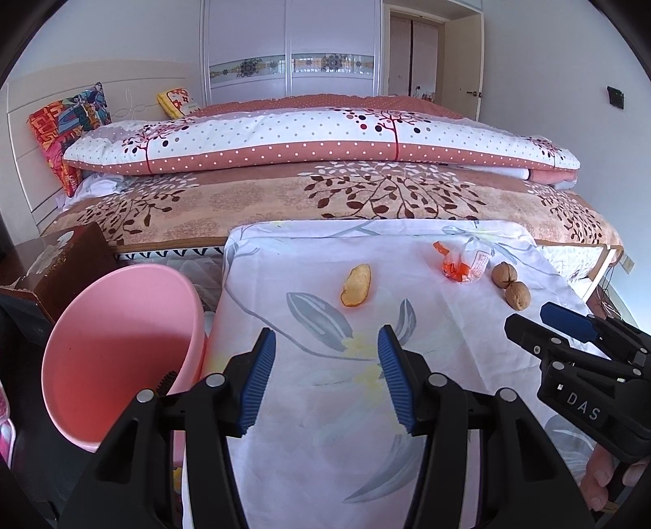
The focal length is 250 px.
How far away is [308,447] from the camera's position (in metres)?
0.143

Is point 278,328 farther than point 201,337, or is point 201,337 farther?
point 278,328

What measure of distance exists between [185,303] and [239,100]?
8.382 feet

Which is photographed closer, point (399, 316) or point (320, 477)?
point (320, 477)

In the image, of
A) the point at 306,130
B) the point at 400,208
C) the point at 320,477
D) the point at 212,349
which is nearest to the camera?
the point at 320,477

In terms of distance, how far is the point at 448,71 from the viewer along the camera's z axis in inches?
84.58

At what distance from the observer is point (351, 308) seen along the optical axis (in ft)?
0.810

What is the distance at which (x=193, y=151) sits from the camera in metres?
0.477

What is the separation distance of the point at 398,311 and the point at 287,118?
0.487 metres

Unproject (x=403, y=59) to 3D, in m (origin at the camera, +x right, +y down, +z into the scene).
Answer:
(1.017, -2.774, 2.351)

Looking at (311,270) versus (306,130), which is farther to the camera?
(306,130)

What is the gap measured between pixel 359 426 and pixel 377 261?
0.194m

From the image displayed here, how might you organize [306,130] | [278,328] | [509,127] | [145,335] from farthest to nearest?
1. [509,127]
2. [306,130]
3. [145,335]
4. [278,328]

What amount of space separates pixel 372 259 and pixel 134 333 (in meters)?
0.341

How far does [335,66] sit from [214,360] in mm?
2574

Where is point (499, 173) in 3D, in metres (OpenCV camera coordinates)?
(0.507, -0.279, 0.570)

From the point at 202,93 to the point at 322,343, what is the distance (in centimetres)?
254.8

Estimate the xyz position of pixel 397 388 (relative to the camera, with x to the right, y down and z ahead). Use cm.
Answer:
(2.7, 4.5, 8.4)

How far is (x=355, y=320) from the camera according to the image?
235 millimetres

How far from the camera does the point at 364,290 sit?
24.9 centimetres

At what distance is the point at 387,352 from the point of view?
0.341 feet

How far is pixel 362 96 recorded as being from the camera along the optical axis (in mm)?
2018

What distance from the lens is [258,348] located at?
0.098 meters
